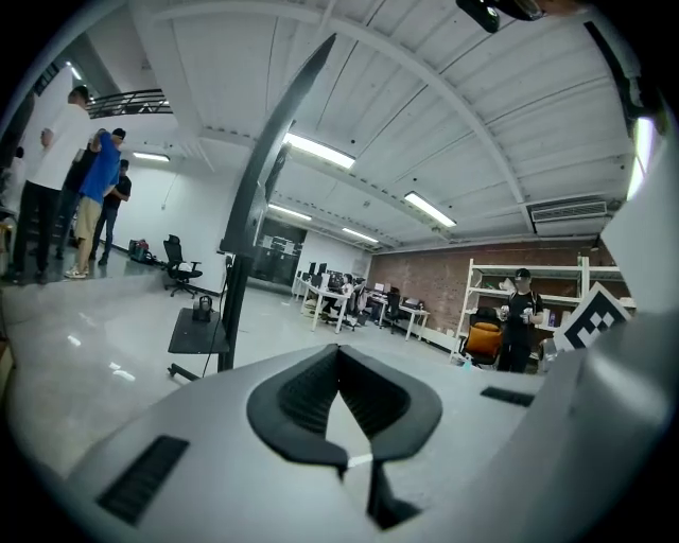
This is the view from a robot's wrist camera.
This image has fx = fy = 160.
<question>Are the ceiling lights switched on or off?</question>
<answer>Switched on</answer>
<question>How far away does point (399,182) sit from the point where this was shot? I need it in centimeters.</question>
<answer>251cm</answer>
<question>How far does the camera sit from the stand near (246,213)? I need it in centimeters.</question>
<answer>18cm</answer>
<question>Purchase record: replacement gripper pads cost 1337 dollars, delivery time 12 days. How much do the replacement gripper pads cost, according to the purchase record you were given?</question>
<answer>1337 dollars</answer>
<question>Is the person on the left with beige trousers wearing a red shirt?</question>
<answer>No, the shirt worn with the beige trousers is blue.</answer>
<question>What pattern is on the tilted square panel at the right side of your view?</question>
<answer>Black and white blocky marker pattern</answer>
